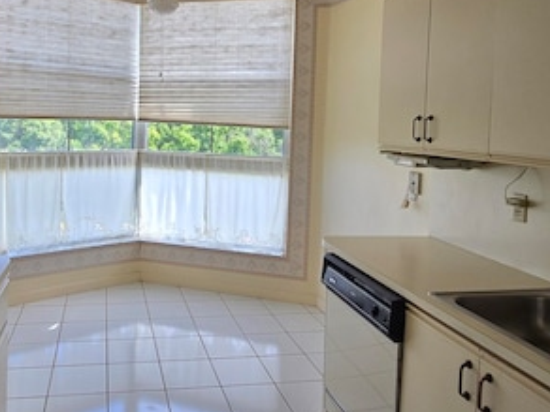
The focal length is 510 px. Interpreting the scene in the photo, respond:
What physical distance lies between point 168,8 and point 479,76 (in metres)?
1.80

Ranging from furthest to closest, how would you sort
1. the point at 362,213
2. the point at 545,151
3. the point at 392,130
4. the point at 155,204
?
the point at 155,204, the point at 362,213, the point at 392,130, the point at 545,151

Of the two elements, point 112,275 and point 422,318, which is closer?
point 422,318

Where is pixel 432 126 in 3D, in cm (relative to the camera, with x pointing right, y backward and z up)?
(67, -241, 37)

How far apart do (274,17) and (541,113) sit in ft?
8.80

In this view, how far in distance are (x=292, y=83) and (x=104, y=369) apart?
251 centimetres

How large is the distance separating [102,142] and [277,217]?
1.62 m

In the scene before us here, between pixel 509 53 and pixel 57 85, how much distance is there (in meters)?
3.11

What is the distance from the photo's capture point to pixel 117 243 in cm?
443

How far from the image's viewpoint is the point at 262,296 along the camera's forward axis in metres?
4.49

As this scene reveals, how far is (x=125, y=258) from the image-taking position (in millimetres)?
4507

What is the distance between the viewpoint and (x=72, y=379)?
291cm

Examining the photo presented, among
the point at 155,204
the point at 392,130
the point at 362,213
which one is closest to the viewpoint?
the point at 392,130

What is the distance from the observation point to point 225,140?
171 inches

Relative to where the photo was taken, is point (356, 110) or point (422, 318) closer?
point (422, 318)

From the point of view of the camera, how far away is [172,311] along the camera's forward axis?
13.2 feet

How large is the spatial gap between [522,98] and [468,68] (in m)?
0.32

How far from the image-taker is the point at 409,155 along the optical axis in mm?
2589

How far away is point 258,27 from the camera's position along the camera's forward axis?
4092mm

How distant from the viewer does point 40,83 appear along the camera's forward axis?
11.9 feet

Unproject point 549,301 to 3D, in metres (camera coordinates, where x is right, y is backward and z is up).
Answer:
(0.97, -2.13, -0.33)

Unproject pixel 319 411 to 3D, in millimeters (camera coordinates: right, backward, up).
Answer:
(195, -2901, -1054)

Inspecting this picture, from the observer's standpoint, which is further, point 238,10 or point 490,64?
point 238,10
